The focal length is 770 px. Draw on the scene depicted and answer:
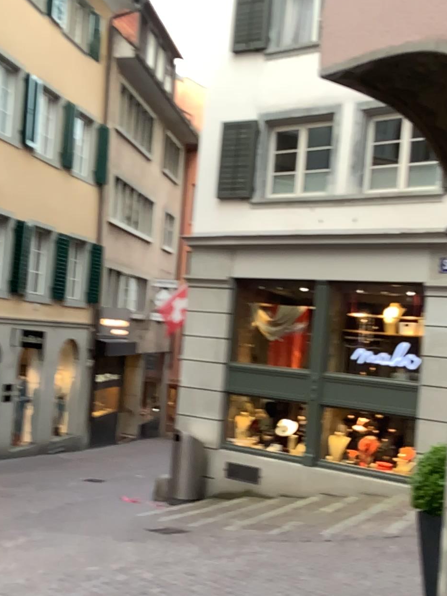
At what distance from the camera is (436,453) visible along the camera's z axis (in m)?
3.78

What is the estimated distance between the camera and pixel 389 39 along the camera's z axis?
2.56 metres

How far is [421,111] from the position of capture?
310 cm

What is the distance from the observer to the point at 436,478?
378 centimetres

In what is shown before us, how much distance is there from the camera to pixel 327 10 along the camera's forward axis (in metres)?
2.79
